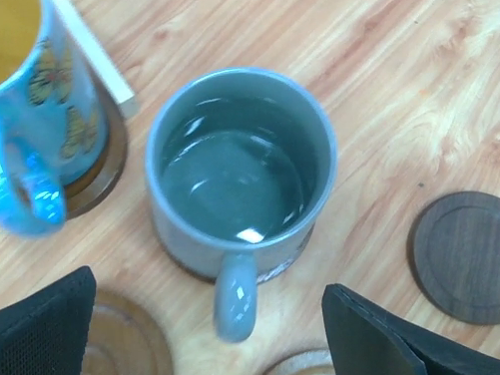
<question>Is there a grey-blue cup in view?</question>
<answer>yes</answer>
